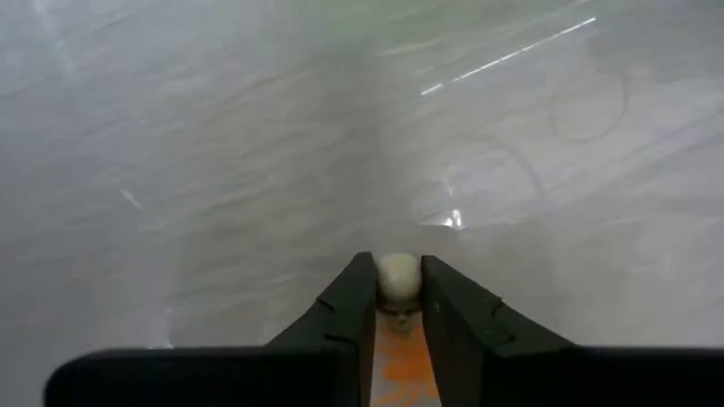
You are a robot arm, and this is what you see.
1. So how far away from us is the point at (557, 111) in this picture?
11.2 centimetres
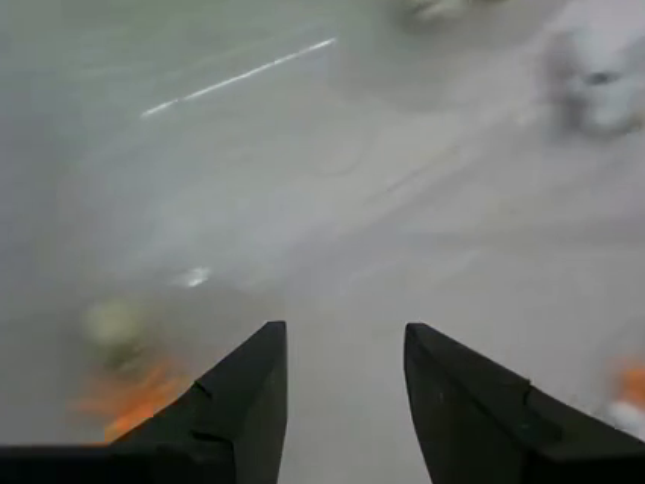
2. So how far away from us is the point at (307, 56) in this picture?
15.9 centimetres
